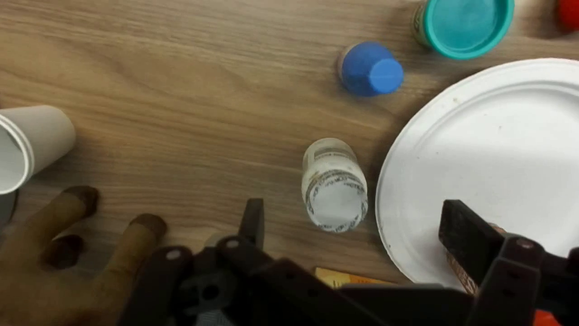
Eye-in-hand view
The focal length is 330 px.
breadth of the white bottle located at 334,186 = 43 mm
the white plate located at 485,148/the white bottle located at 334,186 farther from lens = The white plate
